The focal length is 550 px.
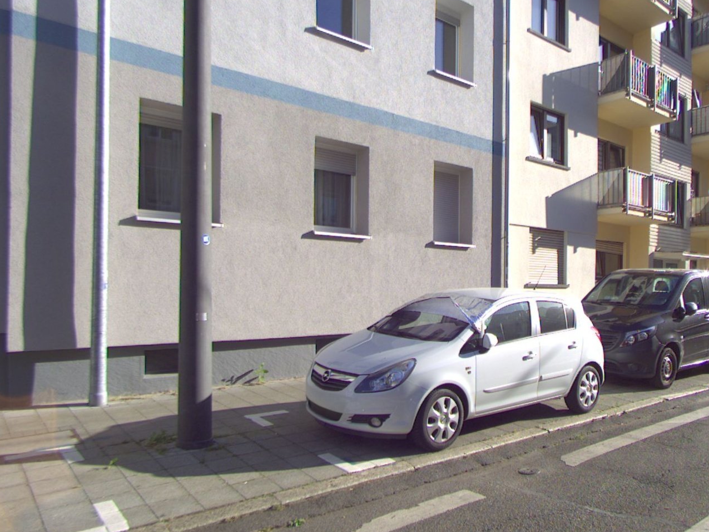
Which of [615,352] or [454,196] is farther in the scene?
[454,196]

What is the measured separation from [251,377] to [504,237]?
19.4ft

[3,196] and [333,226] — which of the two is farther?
[333,226]

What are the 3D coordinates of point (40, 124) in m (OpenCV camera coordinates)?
(-3.52, -1.52, 6.66)

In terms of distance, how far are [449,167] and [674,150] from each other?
944cm

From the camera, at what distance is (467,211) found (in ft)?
35.5

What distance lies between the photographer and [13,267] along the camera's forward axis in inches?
256

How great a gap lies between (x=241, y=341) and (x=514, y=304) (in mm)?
3935

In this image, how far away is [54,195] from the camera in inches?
264

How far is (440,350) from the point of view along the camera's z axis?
5.25 m

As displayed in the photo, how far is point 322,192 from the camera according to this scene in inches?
376

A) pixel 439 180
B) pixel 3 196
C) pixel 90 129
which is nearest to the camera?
pixel 3 196

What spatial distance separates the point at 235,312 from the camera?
7.89 m

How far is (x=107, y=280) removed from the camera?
6985 mm

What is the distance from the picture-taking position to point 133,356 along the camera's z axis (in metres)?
7.24

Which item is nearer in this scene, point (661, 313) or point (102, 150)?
point (102, 150)

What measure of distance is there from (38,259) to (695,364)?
9.65 m

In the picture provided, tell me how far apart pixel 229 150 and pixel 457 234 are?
4928 mm

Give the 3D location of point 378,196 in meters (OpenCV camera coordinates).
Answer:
(0.43, -1.14, 9.36)

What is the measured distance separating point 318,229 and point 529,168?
18.9 feet

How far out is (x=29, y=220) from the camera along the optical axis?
6560mm

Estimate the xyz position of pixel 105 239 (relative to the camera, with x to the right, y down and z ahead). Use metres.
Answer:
(-2.88, -0.30, 6.78)

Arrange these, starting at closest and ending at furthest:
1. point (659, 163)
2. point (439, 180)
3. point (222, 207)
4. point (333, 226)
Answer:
point (222, 207)
point (333, 226)
point (439, 180)
point (659, 163)
